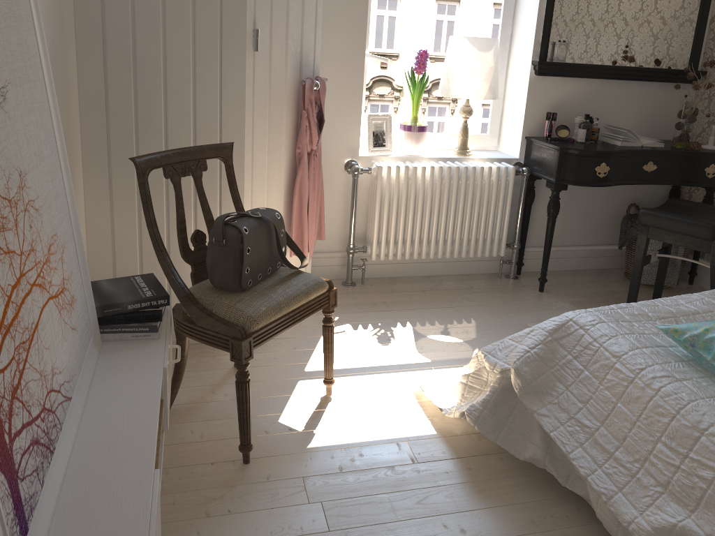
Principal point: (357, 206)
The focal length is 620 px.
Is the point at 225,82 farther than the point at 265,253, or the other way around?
the point at 225,82

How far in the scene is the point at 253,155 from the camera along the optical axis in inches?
99.6

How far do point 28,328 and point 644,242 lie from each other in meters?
2.75

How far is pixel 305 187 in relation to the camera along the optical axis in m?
2.75

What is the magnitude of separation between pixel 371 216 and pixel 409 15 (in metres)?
1.14

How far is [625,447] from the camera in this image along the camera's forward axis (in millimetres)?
1575

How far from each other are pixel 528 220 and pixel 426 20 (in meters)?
1.28

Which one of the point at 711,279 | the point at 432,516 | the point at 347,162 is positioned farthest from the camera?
the point at 347,162

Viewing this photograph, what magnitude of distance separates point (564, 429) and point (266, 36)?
1.77 m

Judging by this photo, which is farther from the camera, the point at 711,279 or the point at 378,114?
the point at 378,114

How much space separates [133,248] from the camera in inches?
97.3

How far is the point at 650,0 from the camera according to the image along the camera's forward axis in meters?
3.47

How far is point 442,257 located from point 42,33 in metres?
2.56

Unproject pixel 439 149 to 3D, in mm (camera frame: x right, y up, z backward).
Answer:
(487, 335, -3660)

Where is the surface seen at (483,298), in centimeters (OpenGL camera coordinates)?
(67, -49, -330)

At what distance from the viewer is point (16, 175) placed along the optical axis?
1.14m

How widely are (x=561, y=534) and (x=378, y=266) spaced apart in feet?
6.27

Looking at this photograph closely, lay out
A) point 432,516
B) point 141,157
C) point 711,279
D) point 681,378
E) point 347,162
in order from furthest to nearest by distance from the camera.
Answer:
1. point 347,162
2. point 711,279
3. point 141,157
4. point 432,516
5. point 681,378

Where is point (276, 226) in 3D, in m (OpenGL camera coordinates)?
(-0.28, -0.07, -2.10)

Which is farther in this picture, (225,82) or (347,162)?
(347,162)

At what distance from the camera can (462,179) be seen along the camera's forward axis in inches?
130

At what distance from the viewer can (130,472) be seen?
1199 mm

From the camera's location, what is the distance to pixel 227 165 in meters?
2.29
